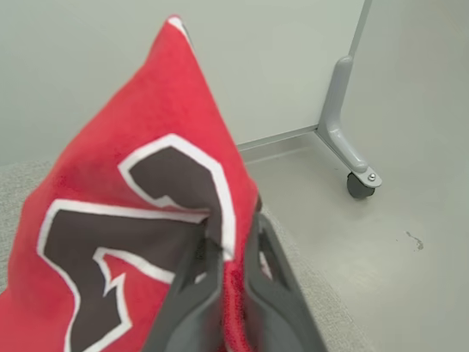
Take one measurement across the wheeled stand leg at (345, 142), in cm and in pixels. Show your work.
Real size ≈ 26.3 cm
Edges: (331, 80), (358, 198)
Apparent size = sqrt((358 - 331)^2 + (198 - 80)^2) = 121 px
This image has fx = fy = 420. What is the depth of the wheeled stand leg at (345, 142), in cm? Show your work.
Depth = focal length * real size / apparent size = 420 * 26.3 / 121 = 91.3 cm
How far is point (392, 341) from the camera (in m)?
0.711
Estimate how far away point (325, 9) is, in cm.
77.6
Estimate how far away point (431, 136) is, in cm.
110.2
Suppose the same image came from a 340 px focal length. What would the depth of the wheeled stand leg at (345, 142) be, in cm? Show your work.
Depth = focal length * real size / apparent size = 340 * 26.3 / 121 = 73.9 cm
